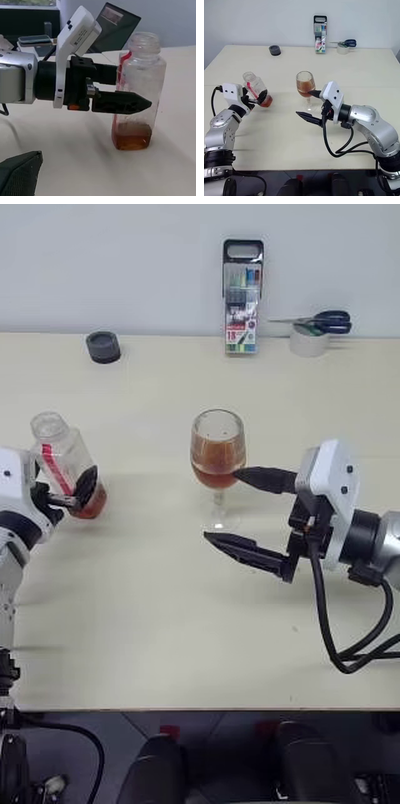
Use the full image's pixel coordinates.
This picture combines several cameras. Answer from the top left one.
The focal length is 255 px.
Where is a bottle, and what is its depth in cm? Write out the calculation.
Pixel: (139, 90)
Edges: (128, 149), (148, 32)
Size in pixels = sqrt((148 - 128)^2 + (149 - 32)^2) = 119 px
True size ≈ 16.5 cm
Depth = focal length * true size / size in pixels = 255 * 16.5 / 119 = 35.4 cm
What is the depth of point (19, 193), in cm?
7.9
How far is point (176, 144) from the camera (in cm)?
39.6
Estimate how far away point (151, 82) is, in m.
0.323
